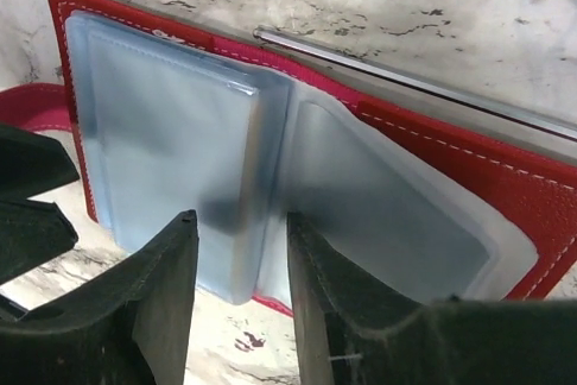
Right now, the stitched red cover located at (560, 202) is 8.7cm from the gripper tips.
